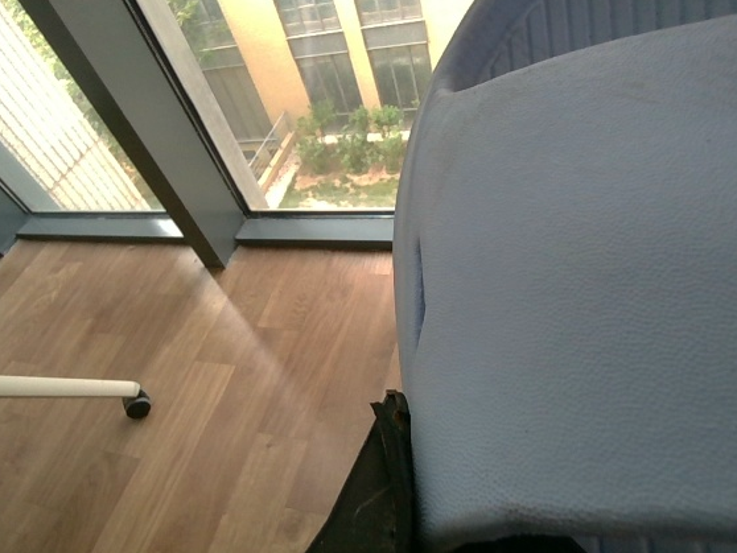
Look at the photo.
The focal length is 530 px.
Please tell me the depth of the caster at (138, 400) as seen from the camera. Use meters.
1.02

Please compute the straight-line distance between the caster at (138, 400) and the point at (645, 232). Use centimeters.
110

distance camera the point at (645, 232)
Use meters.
0.06

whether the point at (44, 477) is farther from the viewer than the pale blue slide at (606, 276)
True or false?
True

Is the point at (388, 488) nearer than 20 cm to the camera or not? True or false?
True

